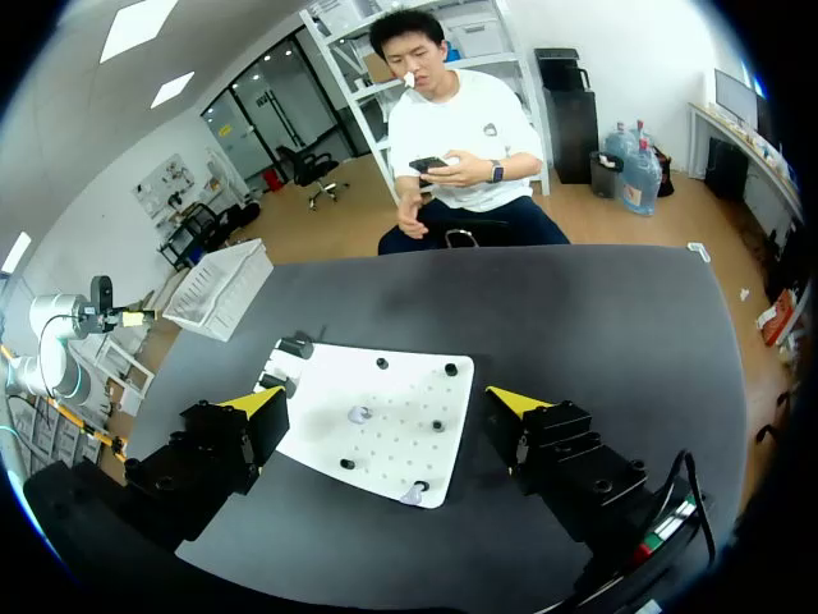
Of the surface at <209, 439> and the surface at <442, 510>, the surface at <209, 439> is higher.
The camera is 26.0 cm above the table.
